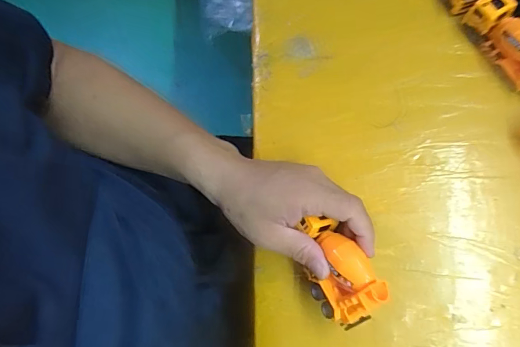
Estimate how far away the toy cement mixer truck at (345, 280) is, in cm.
32.3
